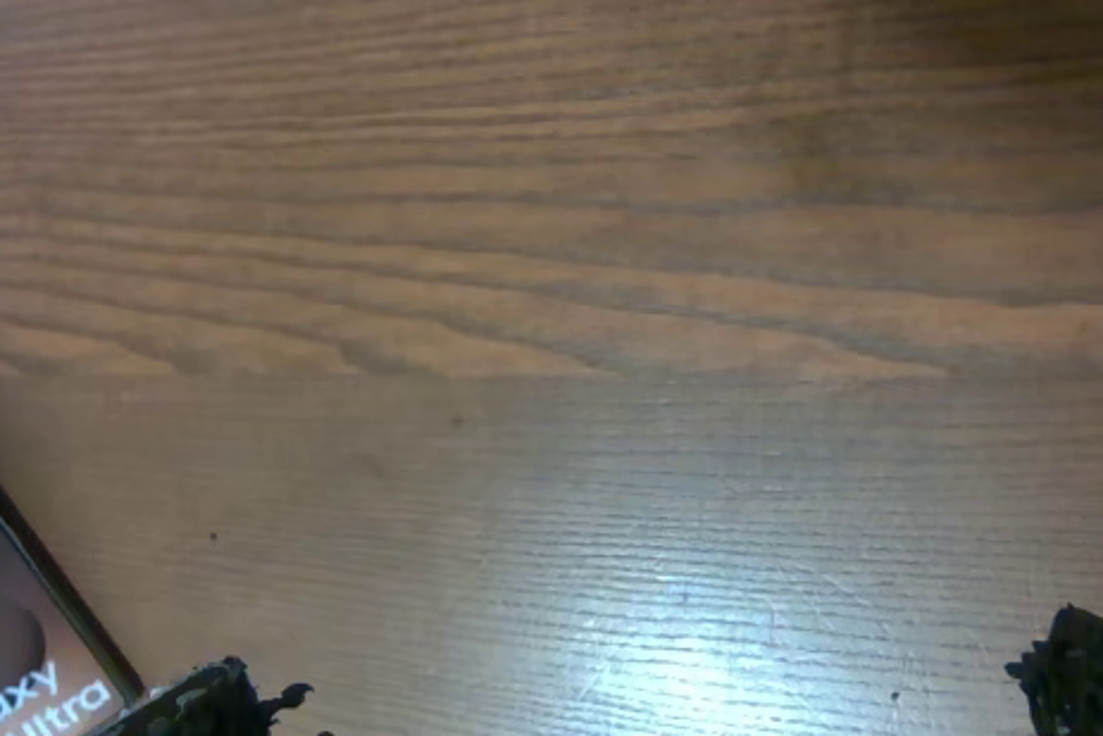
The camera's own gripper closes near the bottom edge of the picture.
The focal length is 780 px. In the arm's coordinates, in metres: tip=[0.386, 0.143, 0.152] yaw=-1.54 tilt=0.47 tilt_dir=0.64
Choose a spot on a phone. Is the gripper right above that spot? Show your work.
Phone: at (1, 677)
Spot straight below the gripper: (766, 513)
Offset right in the image ~ -0.315 m
Offset up in the image ~ -0.082 m
Image right, in the arm's axes = (cos(yaw), sin(yaw)) = (cos(-1.54), sin(-1.54)) = (0.031, -1.000)
Image up, in the arm's axes = (-sin(yaw), cos(yaw)) = (1.000, 0.031)
Move = offset right * image right + offset up * image up = -0.315 * (0.031, -1.000) + (-0.082) * (1.000, 0.031) = (-0.092, 0.312) m
New position = tip + move = (0.386, 0.143) + (-0.092, 0.312) = (0.294, 0.455) m
Distance to move = sqrt((-0.092)**2 + 0.312**2) = 0.325 m
Lined up (within 0.02 m)? 0.325 >= 0.02, so no
